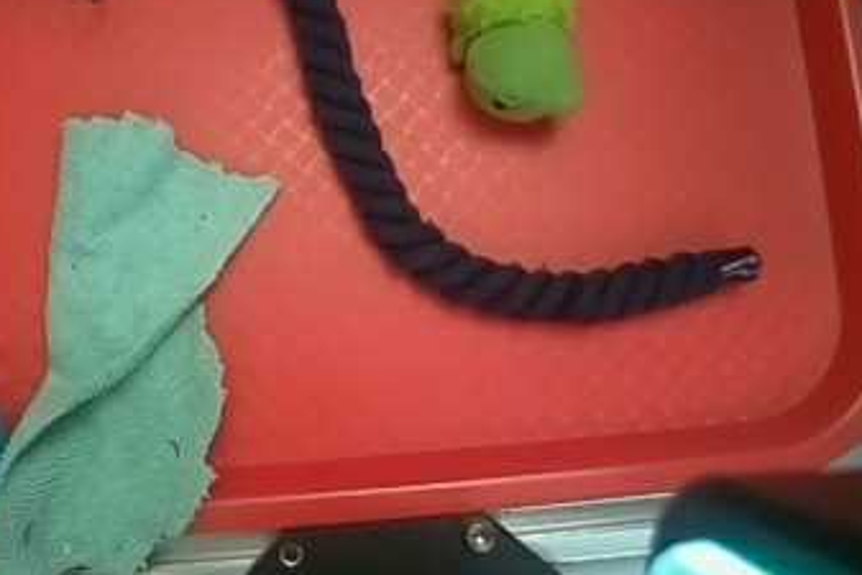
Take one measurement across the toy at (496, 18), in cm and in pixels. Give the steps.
Physical size ≈ 3.8 cm
Endpoints: (454, 21), (574, 14)
Apparent size = √((574 - 454)² + (21 - 14)²) = 120 px
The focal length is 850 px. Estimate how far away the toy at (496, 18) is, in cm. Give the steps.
Distance from the camera = focal length × physical size / apparent size = 850 × 3.8 / 120 = 26.9 cm
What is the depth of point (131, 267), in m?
0.276
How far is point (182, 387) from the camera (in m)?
0.273
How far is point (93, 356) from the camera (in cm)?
27.3
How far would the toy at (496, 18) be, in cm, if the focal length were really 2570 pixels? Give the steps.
Distance from the camera = focal length × physical size / apparent size = 2570 × 3.8 / 120 = 81.4 cm
